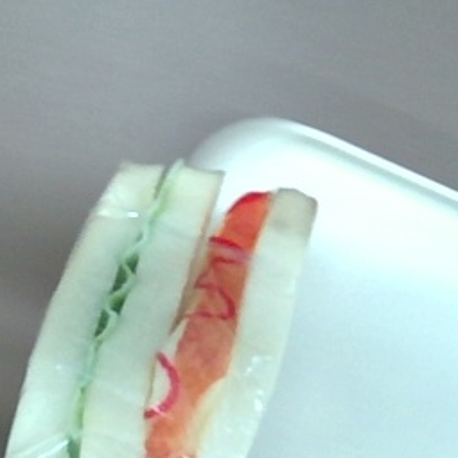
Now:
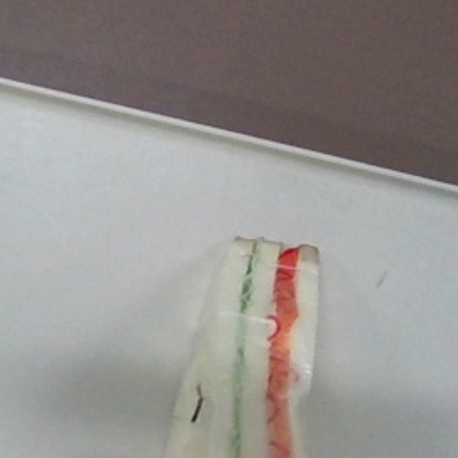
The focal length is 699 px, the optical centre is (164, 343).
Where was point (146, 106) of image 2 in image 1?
out of view
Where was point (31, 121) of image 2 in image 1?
[345, 190]
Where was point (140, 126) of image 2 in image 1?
out of view
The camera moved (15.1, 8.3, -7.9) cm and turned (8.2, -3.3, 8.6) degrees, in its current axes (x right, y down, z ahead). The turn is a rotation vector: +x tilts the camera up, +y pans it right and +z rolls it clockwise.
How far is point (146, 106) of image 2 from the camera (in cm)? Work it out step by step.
Same point in image 1: out of view, so can't triangulate
Depth ≈ 36.4 cm
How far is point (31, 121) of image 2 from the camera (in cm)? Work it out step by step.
Same point in image 1: (345, 190)
Lens distortion: small
With the camera's turn undone = (345, 190) rotated by (-8.2, 3.3, -8.6) degrees = (366, 262)
Shift in x = 366 - 31 = 335 px
Pixels from centre = 366 - 164 = 202 px
Depth = (focal length * move right - pixels from centre * move ahead) / shift = (699 * 15.1 - 202 * (-7.9)) / 335 = (10554.9 - (-1595.8)) / 335 = 12150.7 / 335 = 36.3 cm
